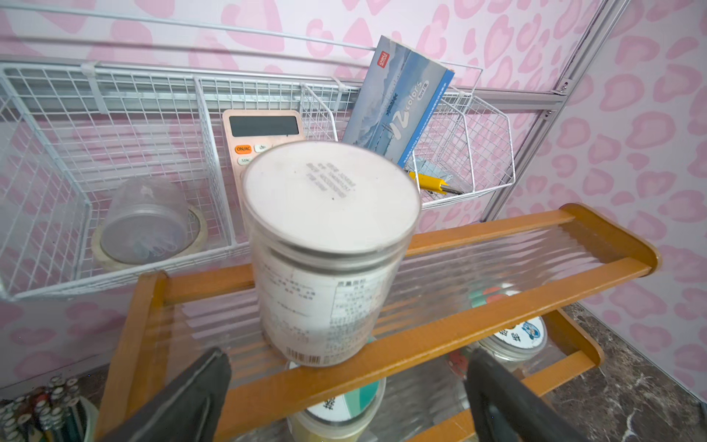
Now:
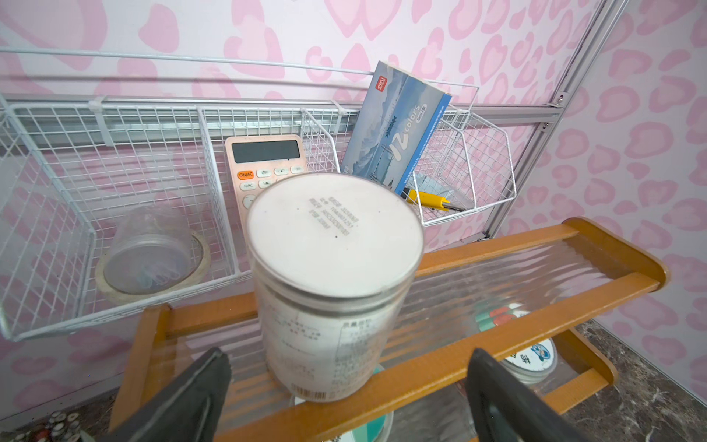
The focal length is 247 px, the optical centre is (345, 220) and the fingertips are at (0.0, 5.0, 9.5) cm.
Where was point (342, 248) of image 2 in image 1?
[339, 209]
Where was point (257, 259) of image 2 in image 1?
[252, 215]
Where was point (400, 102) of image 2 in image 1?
[401, 78]
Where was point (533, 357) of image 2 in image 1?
[523, 336]
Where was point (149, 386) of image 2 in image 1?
[145, 348]
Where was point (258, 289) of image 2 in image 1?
[254, 250]
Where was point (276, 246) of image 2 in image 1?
[273, 204]
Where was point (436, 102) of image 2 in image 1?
[439, 79]
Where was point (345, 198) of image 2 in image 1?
[343, 164]
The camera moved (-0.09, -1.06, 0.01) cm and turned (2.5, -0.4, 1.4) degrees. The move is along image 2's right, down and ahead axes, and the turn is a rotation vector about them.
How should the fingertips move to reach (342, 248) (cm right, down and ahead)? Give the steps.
In image 1: (339, 209)
Lens distortion: small, but non-square pixels can throw off triangulation
Estimated depth ≈ 10.3 cm
Right of the camera = (x − centre x) × depth ÷ focal length = (342 − 345) × 10.3 ÷ 247 = -0.1 cm
Down from the camera = (y − centre y) × depth ÷ focal length = (248 − 220) × 10.3 ÷ 247 = 1.2 cm
From the fingertips = (right, down, depth) − fingertips = (-0.1, 1.2, 10.3) − (0.0, 5.0, 9.5) = (-0.1, -3.8, 0.8) cm
Would closing now pinch that exact spot? no
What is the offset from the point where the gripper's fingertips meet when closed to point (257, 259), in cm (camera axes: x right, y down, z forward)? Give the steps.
In image 1: (252, 215)
Lens distortion: small, but non-square pixels can throw off triangulation
Estimated depth ≈ 9.6 cm
Right of the camera = (x − centre x) × depth ÷ focal length = (257 − 345) × 9.6 ÷ 247 = -3.4 cm
Down from the camera = (y − centre y) × depth ÷ focal length = (259 − 220) × 9.6 ÷ 247 = 1.5 cm
From the fingertips = (right, down, depth) − fingertips = (-3.4, 1.5, 9.6) − (0.0, 5.0, 9.5) = (-3.4, -3.5, 0.1) cm
Would closing now pinch that exact spot? no
